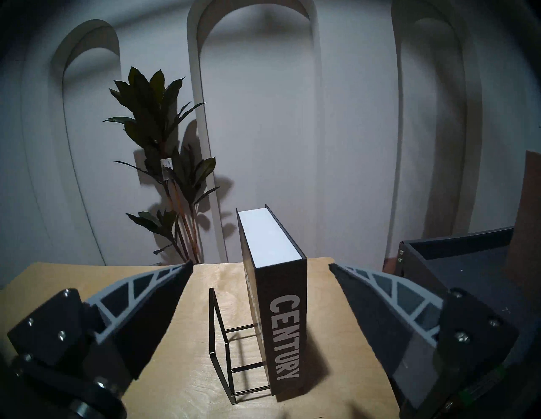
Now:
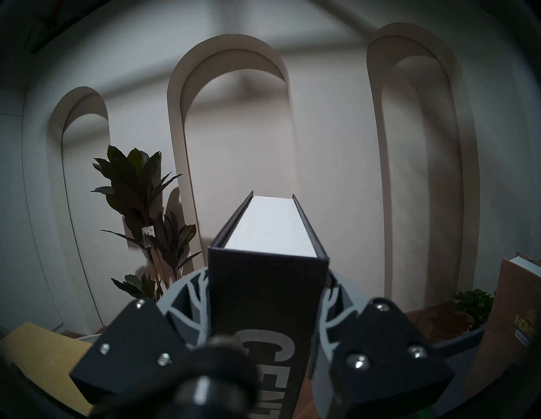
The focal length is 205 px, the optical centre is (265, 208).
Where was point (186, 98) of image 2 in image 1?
[202, 29]
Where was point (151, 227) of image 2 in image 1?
[169, 160]
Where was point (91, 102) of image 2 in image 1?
[98, 36]
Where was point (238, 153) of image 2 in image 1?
[256, 89]
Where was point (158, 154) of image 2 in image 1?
[179, 81]
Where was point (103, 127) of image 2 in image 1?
[111, 61]
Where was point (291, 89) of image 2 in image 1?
[319, 30]
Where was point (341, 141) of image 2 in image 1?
[364, 83]
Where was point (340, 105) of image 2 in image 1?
[365, 49]
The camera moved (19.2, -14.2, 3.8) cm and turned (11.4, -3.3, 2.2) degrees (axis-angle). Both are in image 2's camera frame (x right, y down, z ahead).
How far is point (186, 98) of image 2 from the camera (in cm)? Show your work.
In image 1: (202, 29)
Lens distortion: too large to triangulate
Depth ≈ 143.1 cm
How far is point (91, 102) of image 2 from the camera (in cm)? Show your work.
In image 1: (98, 36)
Lens distortion: too large to triangulate
Depth ≈ 147.8 cm
